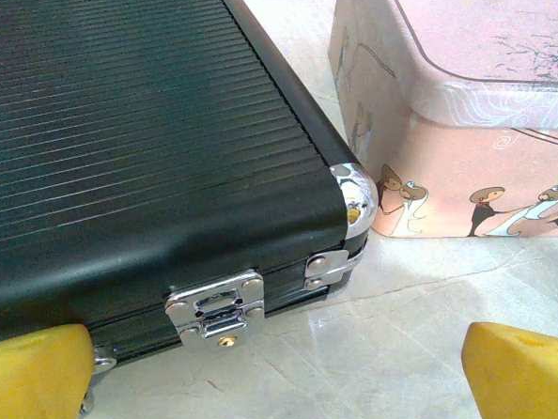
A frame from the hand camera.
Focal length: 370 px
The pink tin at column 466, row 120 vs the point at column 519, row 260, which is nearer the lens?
The pink tin at column 466, row 120.
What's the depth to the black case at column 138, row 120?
4.5 in.
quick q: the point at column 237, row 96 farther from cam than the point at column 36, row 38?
No.
